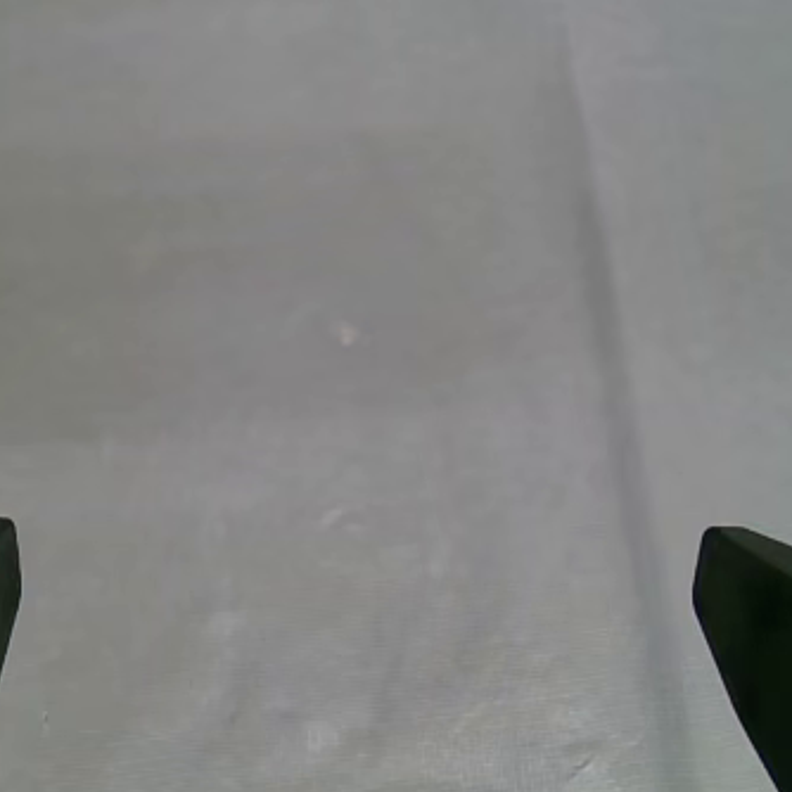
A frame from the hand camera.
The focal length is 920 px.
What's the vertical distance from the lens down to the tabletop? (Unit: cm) 23.6
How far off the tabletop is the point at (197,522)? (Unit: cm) 0.0
